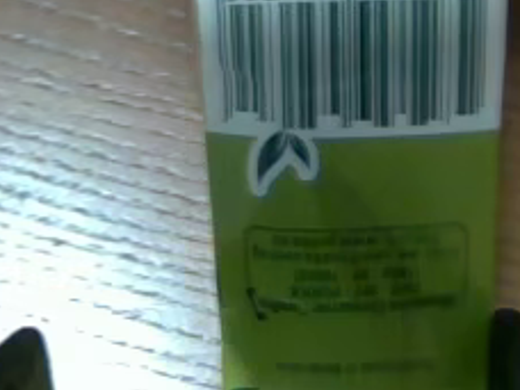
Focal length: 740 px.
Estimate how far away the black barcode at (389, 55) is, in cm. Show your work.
True span ~ 3.2 cm
Opposite edges: (207, 59), (492, 54)
Apparent span = sqrt((492 - 207)**2 + (59 - 54)**2) = 285 px
Depth = focal length * true span / apparent span = 740 * 3.2 / 285 = 8.3 cm
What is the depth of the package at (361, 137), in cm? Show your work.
True span ~ 3.4 cm
Opposite edges: (208, 137), (498, 137)
Apparent span = 498 - 208 = 290 px
Depth = focal length * true span / apparent span = 740 * 3.4 / 290 = 8.7 cm
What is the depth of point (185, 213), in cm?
15.0
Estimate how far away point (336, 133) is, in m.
0.084
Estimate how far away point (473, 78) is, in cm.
8.4
